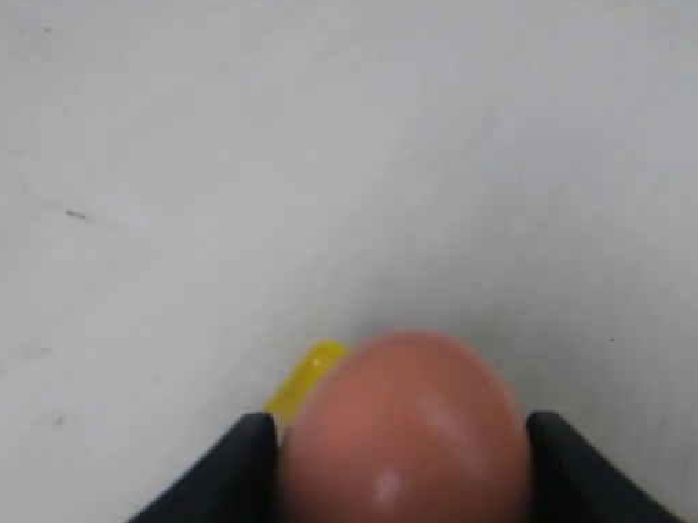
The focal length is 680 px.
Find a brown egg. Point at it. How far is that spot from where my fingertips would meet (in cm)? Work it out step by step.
Where the fingertips would meet: pixel (400, 465), depth ≈ 12.0 cm
Brown egg: pixel (404, 467), depth ≈ 9.4 cm
Ahead = object depth - fingertip depth = 9.4 - 12.0 = -2.6 cm
Right of the fingertips ≈ 0.0 cm
Down from the fingertips ≈ -0.7 cm
Distance = √(ahead² + right² + down²) = √((-2.6)² + 0.0² + (-0.7)²) = 2.7 cm
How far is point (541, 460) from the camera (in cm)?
10.5
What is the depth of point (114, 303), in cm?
22.6
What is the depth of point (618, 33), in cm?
38.3
